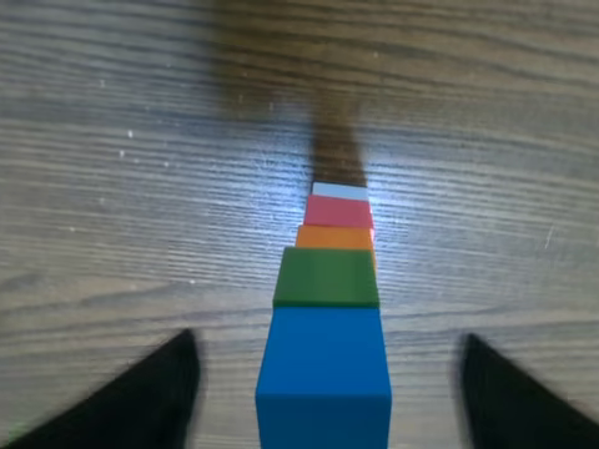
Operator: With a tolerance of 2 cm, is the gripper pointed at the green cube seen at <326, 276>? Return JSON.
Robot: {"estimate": true}
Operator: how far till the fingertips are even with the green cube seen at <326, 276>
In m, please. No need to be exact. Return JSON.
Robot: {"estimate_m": 0.02}
